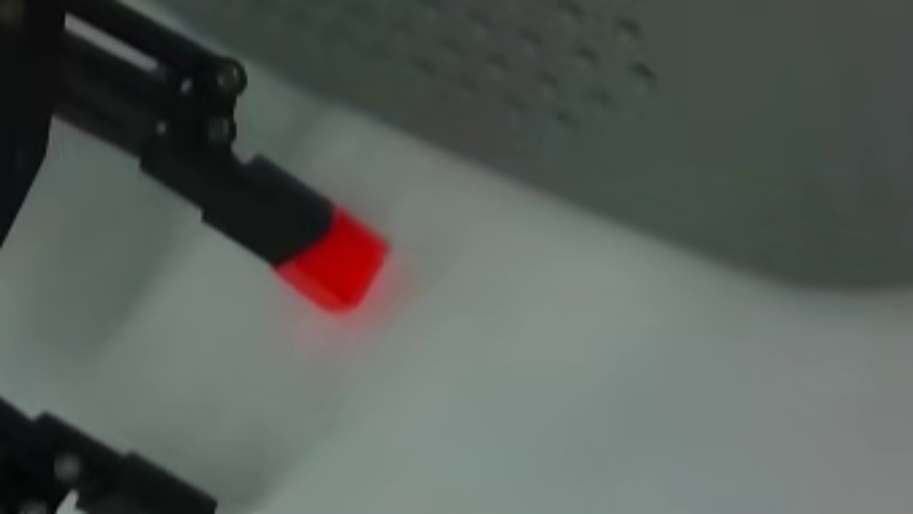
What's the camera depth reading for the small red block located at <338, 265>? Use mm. 314 mm
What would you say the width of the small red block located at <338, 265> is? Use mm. 18 mm
